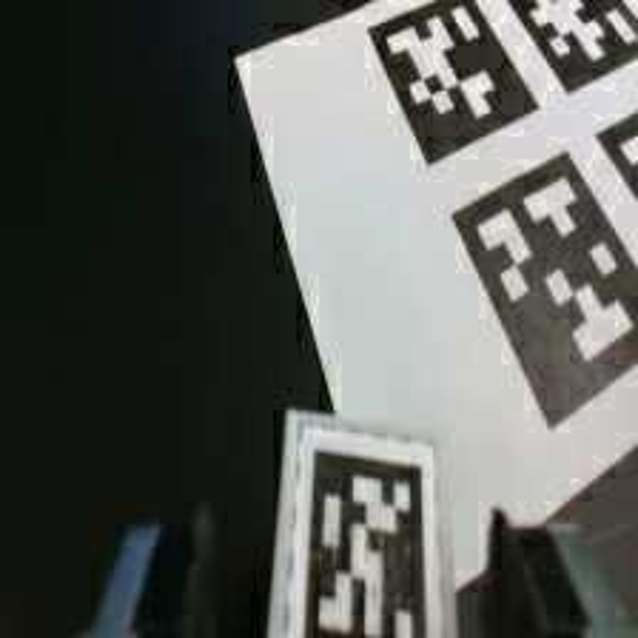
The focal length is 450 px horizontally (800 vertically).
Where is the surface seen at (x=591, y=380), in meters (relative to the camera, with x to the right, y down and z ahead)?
(0.074, 0.010, 0.125)

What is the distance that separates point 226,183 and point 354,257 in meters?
0.045

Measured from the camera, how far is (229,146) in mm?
155

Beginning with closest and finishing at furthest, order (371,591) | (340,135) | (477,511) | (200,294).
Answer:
(371,591) → (477,511) → (200,294) → (340,135)

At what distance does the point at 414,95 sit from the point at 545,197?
1.95 inches

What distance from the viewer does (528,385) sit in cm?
12.4

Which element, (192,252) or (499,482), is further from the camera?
(192,252)

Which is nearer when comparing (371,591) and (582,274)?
(371,591)

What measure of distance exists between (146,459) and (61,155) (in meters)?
0.077

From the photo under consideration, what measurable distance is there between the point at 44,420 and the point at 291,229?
0.244 ft

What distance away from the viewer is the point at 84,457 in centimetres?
11.4

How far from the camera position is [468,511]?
11.1 centimetres

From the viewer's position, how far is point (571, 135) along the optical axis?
6.35 inches

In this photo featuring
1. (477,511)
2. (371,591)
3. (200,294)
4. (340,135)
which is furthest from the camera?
(340,135)

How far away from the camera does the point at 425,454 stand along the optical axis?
3.28 inches

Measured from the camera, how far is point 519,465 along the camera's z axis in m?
0.116

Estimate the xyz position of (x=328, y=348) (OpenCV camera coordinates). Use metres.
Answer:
(0.002, 0.006, 0.127)

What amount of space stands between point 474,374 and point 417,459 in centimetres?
4.9

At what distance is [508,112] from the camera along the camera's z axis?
16.5 cm

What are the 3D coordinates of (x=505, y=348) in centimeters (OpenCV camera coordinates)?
(5.2, 0.6, 12.8)

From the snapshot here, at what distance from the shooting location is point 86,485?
112 millimetres

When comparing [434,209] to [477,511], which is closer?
[477,511]

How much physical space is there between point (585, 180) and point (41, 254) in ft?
0.576
